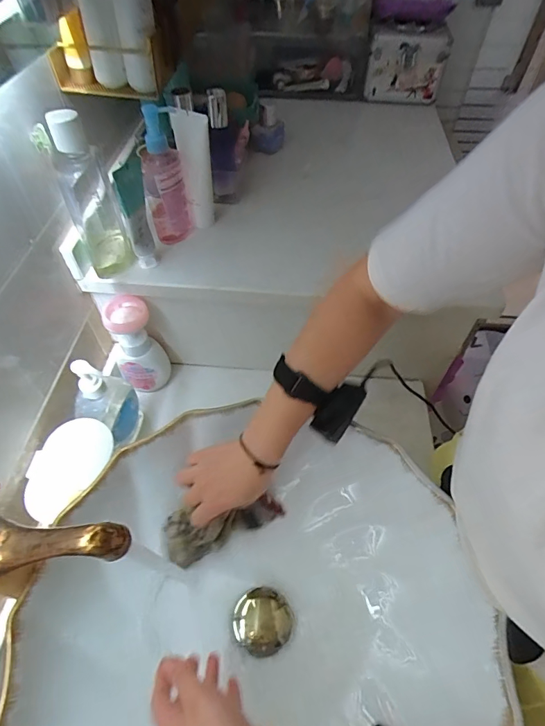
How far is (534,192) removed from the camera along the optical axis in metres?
0.229

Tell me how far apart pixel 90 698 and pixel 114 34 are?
817mm

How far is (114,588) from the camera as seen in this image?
453 millimetres

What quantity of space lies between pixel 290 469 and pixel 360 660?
21.5 cm

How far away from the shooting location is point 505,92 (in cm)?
114.0

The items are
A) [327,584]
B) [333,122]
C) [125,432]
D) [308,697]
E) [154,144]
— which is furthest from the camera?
[333,122]

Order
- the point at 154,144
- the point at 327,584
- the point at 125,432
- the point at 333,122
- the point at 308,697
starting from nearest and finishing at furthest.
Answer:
1. the point at 308,697
2. the point at 327,584
3. the point at 154,144
4. the point at 125,432
5. the point at 333,122

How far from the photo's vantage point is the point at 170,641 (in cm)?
45.0

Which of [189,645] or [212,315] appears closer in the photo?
[189,645]

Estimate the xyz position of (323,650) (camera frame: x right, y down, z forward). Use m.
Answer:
(0.056, 0.314, 0.447)

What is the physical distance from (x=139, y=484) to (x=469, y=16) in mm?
1277

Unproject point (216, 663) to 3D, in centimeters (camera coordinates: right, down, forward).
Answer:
(-5.4, 29.3, 39.9)

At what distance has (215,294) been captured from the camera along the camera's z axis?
57.1cm

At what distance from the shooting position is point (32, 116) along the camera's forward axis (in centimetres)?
46.1

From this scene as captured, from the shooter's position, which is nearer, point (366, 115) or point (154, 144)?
point (154, 144)

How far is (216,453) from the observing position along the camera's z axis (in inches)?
18.54

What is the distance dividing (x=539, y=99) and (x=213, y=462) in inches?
16.11

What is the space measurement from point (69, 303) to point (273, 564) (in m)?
0.458

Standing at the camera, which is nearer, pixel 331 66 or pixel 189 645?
pixel 189 645

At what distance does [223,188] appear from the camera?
67.1cm

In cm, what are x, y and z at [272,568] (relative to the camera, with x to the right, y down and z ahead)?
(0.0, 25.0, 49.9)

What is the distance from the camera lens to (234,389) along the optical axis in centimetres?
72.7

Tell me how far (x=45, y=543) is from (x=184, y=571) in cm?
19.7
